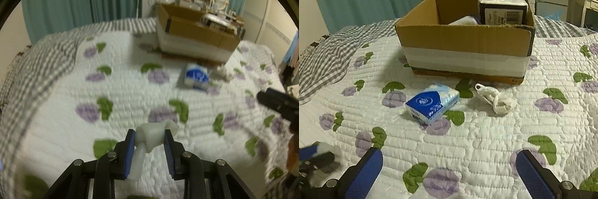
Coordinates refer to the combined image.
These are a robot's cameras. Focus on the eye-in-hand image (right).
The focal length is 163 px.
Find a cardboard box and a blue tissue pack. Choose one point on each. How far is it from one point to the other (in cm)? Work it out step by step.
Cardboard box: at (465, 41), depth ≈ 22.6 cm
Blue tissue pack: at (432, 103), depth ≈ 24.0 cm
Offset across the image ≈ 10.4 cm
Depth offset = 24.0 − 22.6 = 1.4 cm
Total distance = √(offset across the image² + depth offset²) = √(10.4² + 1.4²) = 10.5 cm
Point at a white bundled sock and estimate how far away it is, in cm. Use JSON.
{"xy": [494, 98], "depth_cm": 23.1}
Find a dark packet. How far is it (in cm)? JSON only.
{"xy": [502, 9], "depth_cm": 23.1}
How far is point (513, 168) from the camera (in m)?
0.173
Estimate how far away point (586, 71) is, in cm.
24.7
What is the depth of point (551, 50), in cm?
30.7
